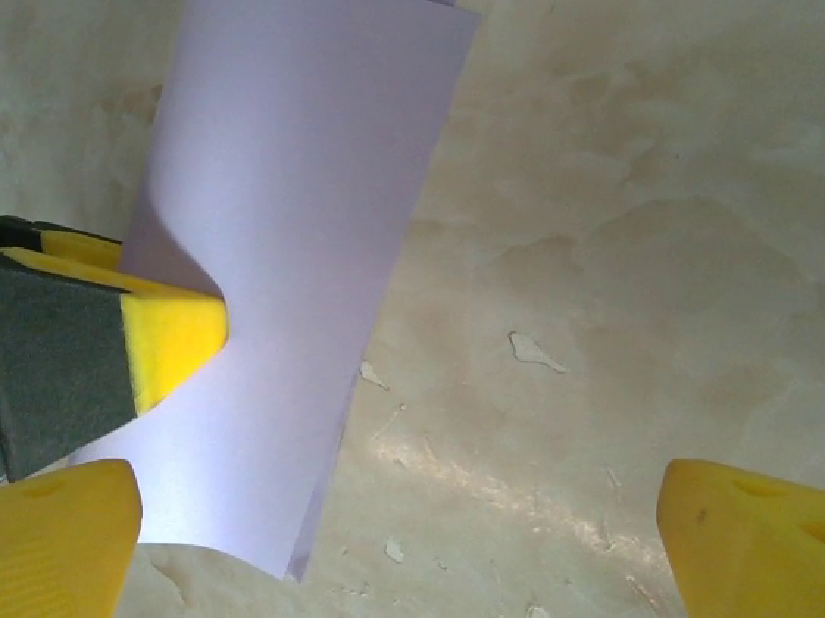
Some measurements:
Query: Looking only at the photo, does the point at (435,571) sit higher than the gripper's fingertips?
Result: No.
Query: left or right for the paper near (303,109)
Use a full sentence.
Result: The lateral correction needed for the paper near (303,109) is to the left.
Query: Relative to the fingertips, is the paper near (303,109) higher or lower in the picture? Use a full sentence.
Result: The paper near (303,109) is higher in the picture.
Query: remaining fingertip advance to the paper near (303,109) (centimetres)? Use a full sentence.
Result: Counting only the direction the gripper points, the paper near (303,109) is ahead of the jaw tips by 11.4 cm.
